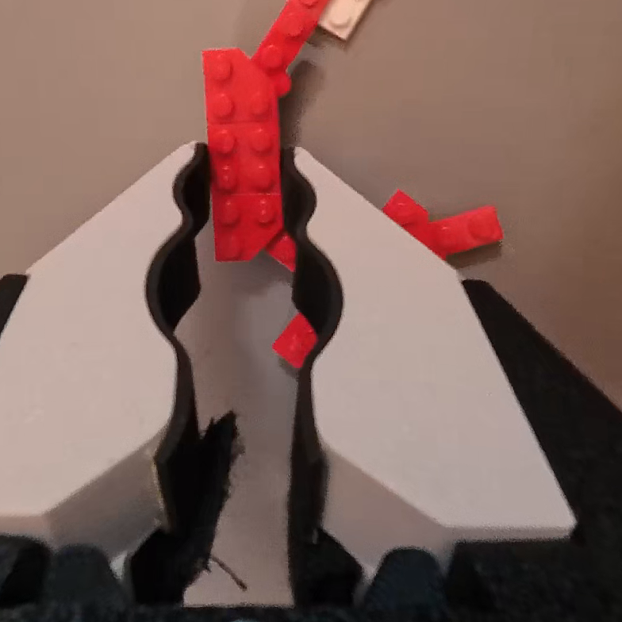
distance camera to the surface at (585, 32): 140 mm
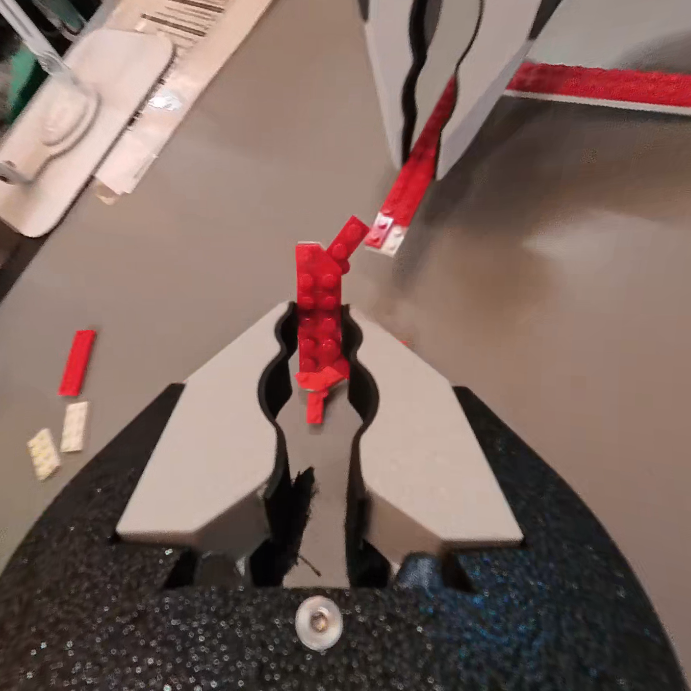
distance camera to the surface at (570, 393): 179 mm
